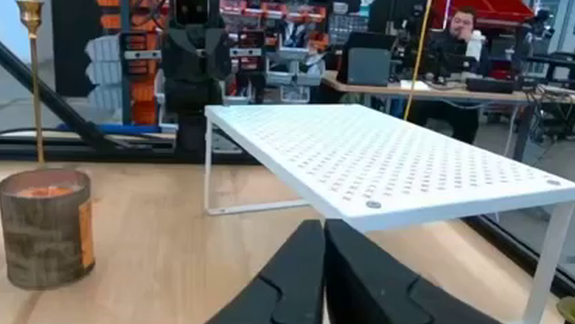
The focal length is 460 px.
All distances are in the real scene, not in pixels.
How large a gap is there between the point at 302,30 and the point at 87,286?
212.8 centimetres

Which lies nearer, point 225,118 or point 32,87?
point 225,118

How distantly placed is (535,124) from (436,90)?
905mm

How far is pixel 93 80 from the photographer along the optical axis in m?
2.78

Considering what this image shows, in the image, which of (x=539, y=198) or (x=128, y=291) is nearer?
(x=539, y=198)

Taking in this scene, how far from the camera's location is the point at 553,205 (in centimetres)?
36.9

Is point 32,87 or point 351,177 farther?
point 32,87

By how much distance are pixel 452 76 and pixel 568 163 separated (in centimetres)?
192.1

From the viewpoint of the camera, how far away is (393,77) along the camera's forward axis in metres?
2.62

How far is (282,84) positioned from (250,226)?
6.128ft

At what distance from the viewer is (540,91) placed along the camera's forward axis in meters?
2.69

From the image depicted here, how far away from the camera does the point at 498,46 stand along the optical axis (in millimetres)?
2798

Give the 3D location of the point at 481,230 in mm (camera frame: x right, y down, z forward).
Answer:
(252, 89, 593)

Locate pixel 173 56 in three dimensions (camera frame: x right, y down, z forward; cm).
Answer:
(-14.3, -13.1, 55.9)

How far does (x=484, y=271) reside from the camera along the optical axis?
49.3cm

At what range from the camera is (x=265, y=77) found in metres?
2.35

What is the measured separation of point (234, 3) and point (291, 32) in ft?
1.05

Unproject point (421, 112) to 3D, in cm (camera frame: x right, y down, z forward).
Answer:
(87.7, -32.3, 299.3)

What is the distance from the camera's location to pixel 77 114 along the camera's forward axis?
69.9 centimetres

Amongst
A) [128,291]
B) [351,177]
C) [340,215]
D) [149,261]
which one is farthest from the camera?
[149,261]

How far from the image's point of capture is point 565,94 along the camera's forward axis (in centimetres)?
268.5

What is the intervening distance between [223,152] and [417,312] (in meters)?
0.73

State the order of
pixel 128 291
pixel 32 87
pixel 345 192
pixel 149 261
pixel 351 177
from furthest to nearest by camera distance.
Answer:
pixel 32 87
pixel 149 261
pixel 128 291
pixel 351 177
pixel 345 192
